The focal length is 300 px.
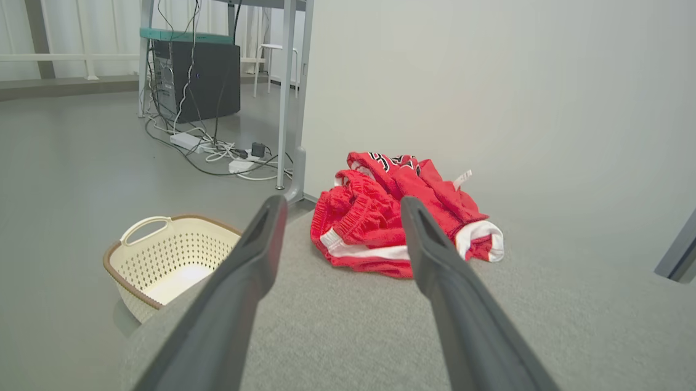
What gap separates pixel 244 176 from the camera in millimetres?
1353

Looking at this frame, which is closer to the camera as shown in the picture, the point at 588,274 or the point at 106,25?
the point at 588,274

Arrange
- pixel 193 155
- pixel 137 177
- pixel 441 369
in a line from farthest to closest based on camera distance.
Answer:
pixel 193 155, pixel 137 177, pixel 441 369

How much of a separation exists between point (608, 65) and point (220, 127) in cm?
183.1

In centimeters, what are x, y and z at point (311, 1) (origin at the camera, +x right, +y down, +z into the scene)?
(-10.5, -55.4, 83.3)

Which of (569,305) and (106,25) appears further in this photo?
(106,25)

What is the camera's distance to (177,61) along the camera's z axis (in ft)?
5.487

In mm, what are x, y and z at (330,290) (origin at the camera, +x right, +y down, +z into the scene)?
(-17, 95, 304)

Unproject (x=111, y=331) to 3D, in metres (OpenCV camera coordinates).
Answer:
(-0.505, 0.292, 0.640)

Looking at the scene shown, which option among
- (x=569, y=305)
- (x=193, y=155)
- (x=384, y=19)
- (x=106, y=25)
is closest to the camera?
(x=569, y=305)

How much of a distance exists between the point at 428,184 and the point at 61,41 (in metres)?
3.173

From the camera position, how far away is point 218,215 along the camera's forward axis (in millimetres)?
1070

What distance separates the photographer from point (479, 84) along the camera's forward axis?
0.689 metres

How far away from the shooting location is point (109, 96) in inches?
91.29

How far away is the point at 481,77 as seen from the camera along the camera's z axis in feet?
2.234

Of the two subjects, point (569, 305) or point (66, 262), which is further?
point (66, 262)

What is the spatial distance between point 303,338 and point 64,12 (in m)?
3.216

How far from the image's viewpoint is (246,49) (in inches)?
115.51

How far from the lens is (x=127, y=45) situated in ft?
8.265

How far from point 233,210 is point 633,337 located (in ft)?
3.555

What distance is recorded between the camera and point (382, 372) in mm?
236

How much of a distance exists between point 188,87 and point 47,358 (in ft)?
5.158

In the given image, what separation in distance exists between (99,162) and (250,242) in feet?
5.595
